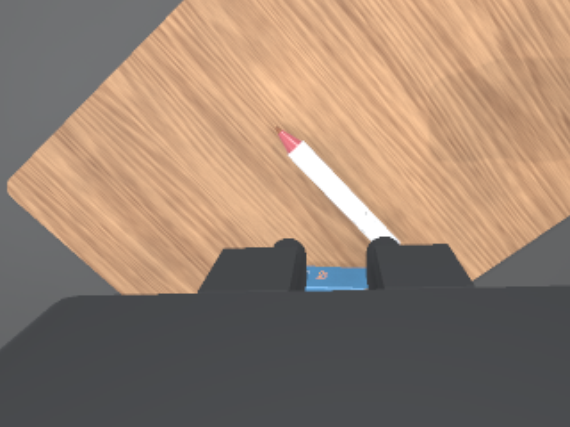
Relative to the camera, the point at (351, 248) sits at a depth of 0.273 meters.
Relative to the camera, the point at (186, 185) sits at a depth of 0.273 meters.
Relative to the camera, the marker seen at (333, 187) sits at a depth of 0.244 meters.
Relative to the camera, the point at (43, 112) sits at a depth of 0.270 meters.
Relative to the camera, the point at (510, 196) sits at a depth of 0.241 meters.
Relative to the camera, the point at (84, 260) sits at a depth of 0.307 meters.
